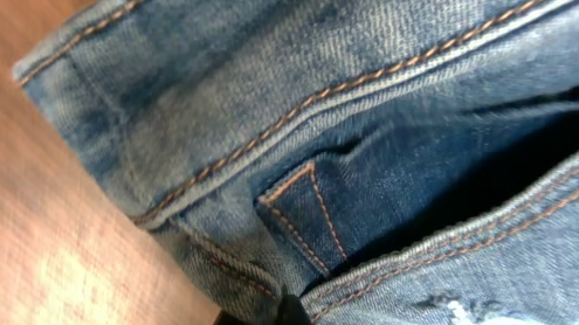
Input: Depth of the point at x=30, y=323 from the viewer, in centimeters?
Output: 10.2
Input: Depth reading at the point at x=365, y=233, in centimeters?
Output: 10.6
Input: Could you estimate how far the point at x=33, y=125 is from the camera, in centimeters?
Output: 9.2
